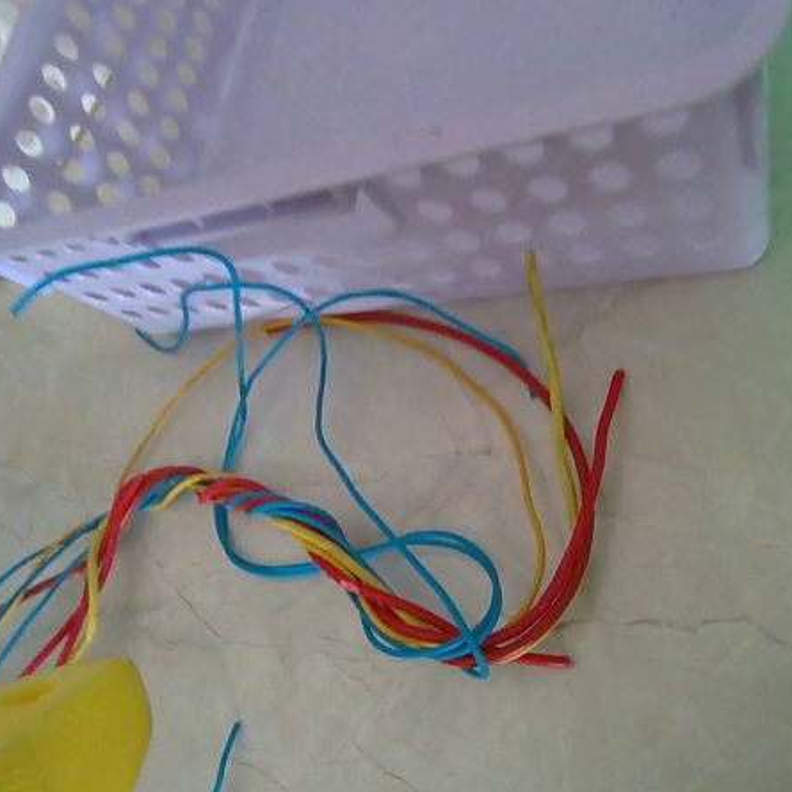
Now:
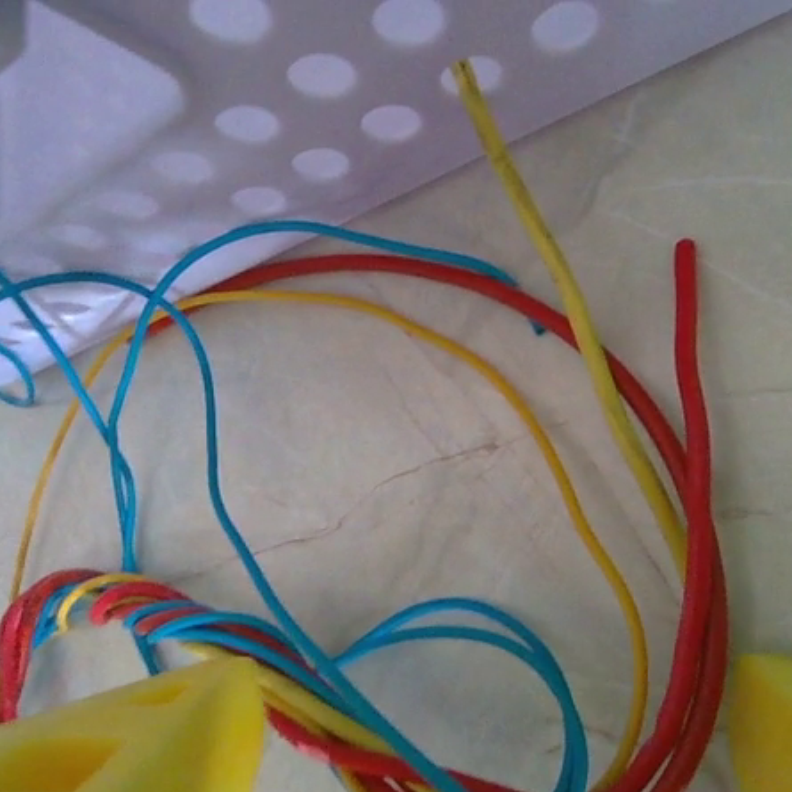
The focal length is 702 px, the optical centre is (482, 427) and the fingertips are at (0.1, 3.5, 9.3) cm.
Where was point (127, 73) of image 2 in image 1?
[372, 218]
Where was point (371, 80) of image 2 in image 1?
[484, 248]
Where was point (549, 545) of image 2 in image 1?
[506, 512]
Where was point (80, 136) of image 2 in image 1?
[332, 234]
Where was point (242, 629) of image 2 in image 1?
[314, 518]
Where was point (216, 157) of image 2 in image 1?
[389, 258]
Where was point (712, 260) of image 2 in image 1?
[632, 384]
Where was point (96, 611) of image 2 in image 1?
[206, 493]
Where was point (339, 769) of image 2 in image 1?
[361, 598]
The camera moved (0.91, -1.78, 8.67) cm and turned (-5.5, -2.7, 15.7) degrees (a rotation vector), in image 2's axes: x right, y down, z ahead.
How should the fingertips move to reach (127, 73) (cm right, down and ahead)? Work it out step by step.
Match in image 1: (372, 218)
Lens distortion: small
With the camera's turn undone = (372, 218) rotated by (5.5, 2.7, -15.7) degrees = (340, 180)
Parallax in x = 340 − 127 = 213 px
Pixels from centre = 340 − 482 = -142 px
Depth = (focal length × move right − pixels from centre × move ahead) / parallax = (702 × 0.91 − (-142) × 8.67) / 213 = (638.82 − (-1231.14)) / 213 = 1869.96 / 213 = 8.8 cm
Right of the camera = (x − centre x) × depth / focal length = (127 − 482) × 8.8 / 702 = -4.5 cm
Down from the camera = (y − centre y) × depth / focal length = (73 − 427) × 8.8 / 702 = -4.4 cm
Offset = (right, down, depth) − fingertips = (-4.5, -4.4, 8.8) − (0.1, 3.5, 9.3) = (-4.6, -7.9, -0.5) cm
If I closed now, would that point be between the fingertips? no
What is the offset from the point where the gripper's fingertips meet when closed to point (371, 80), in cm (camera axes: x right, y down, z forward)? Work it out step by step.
Match in image 1: (484, 248)
Lens distortion: small
With the camera's turn undone = (484, 248) rotated by (5.5, 2.7, -15.7) degrees = (458, 177)
Parallax in y = 177 − 80 = 97 px
Pixels from centre = 177 − 427 = -250 px
Depth = (focal length × move down − pixels from centre × move ahead) / parallax = (702 × (-1.78) − (-250) × 8.67) / 97 = (-1249.56 − (-2167.5)) / 97 = 917.94 / 97 = 9.5 cm
Right of the camera = (x − centre x) × depth / focal length = (371 − 482) × 9.5 / 702 = -1.5 cm
Down from the camera = (y − centre y) × depth / focal length = (80 − 427) × 9.5 / 702 = -4.7 cm
Offset = (right, down, depth) − fingertips = (-1.5, -4.7, 9.5) − (0.1, 3.5, 9.3) = (-1.6, -8.2, 0.2) cm
If I closed now, would that point be between the fingertips? no
